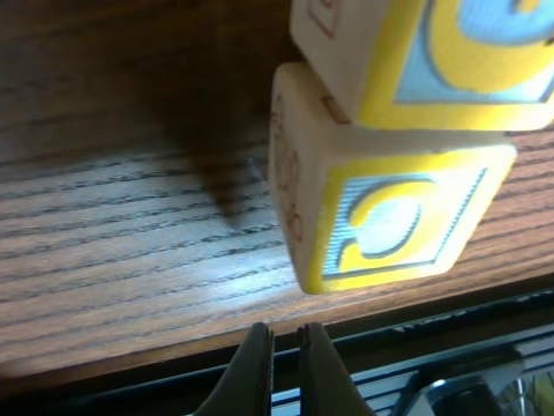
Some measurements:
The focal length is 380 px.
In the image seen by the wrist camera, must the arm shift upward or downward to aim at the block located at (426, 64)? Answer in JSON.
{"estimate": "up"}
